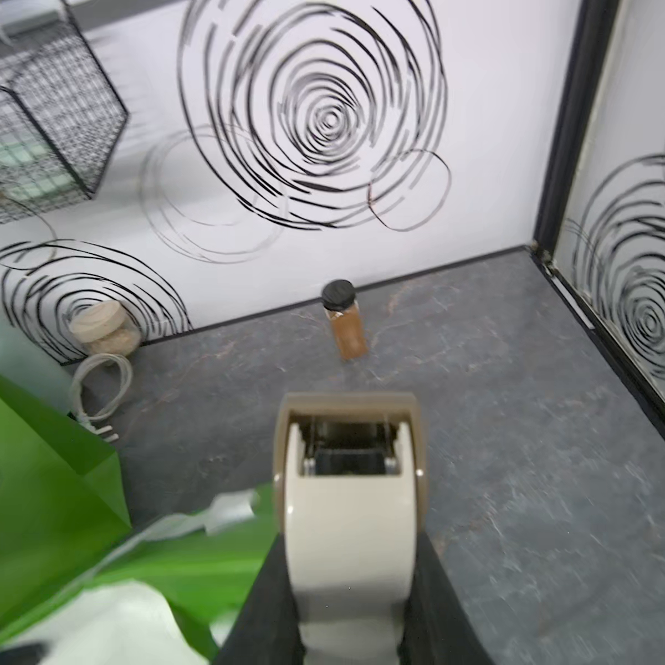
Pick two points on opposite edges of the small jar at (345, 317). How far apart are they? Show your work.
Actual size ≈ 10.8 cm
Endpoints: (333, 280), (358, 356)
Apparent size = √((358 − 333)² + (356 − 280)²) = 80 px
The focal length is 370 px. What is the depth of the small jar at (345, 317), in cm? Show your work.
Depth = focal length × actual size / apparent size = 370 × 10.8 / 80 = 50.0 cm
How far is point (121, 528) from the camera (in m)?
0.394
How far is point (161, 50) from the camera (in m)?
0.407
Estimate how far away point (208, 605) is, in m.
0.170
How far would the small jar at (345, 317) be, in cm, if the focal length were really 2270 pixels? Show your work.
Depth = focal length × actual size / apparent size = 2270 × 10.8 / 80 = 306.4 cm
